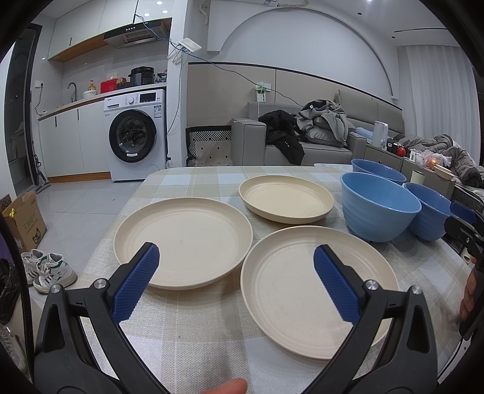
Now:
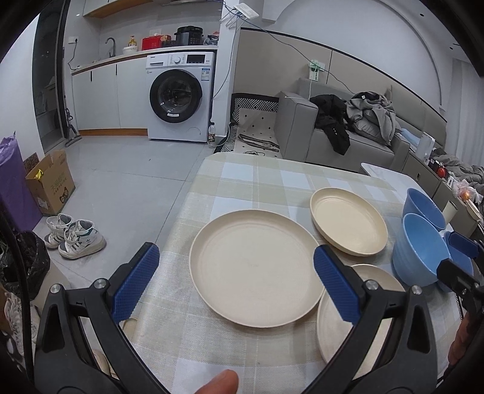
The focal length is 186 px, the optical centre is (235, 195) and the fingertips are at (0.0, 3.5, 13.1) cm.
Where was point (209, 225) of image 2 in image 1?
[135, 214]
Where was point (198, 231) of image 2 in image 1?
[125, 219]
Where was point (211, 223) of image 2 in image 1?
[137, 212]
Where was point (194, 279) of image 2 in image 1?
[117, 255]
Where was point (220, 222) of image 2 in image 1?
[148, 211]
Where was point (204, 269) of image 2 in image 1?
[130, 249]
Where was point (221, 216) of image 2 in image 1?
[148, 206]
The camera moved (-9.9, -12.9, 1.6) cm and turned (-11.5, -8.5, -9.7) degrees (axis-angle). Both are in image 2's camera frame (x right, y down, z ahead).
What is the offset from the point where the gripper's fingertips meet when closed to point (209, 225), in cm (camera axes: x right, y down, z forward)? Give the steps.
Match in image 1: (135, 214)
Lens distortion: significant, but it mostly cancels in the depth
Without the rotation = (135, 214) rotated by (11.5, 8.5, 9.7) degrees = (169, 163)
Parallax in y = 163 - 225 = -62 px
Pixels from centre = 163 - 195 = -32 px
Depth = (focal length * move down - pixels from centre * move ahead) / parallax = (186 * (-12.9) - (-32) * 1.6) / (-62) = (-2399.4 - (-51.2)) / (-62) = -2348.2 / (-62) = 37.9 cm
Right of the camera ≈ -5.4 cm
Down from the camera ≈ 6.3 cm
Offset = (right, down, depth) - fingertips = (-5.4, 6.3, 37.9) - (0.0, 3.5, 13.1) = (-5.4, 2.8, 24.8) cm
Would the fingertips close on that exact spot? no
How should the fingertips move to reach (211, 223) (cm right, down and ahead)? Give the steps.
Match in image 1: (137, 212)
Lens distortion: significant, but it mostly cancels in the depth
Without the rotation = (137, 212) rotated by (11.5, 8.5, 9.7) degrees = (171, 161)
Parallax in y = 161 - 223 = -62 px
Pixels from centre = 161 - 195 = -34 px
Depth = (focal length * move down - pixels from centre * move ahead) / parallax = (186 * (-12.9) - (-34) * 1.6) / (-62) = (-2399.4 - (-54.4)) / (-62) = -2345 / (-62) = 37.8 cm
Right of the camera = (x - centre x) * depth / focal length = (211 - 235) * 37.8 / 186 = -4.9 cm
Down from the camera = (y - centre y) * depth / focal length = (223 - 195) * 37.8 / 186 = 5.7 cm
Offset = (right, down, depth) - fingertips = (-4.9, 5.7, 37.8) - (0.0, 3.5, 13.1) = (-4.9, 2.2, 24.7) cm
Would the fingertips close on that exact spot? no
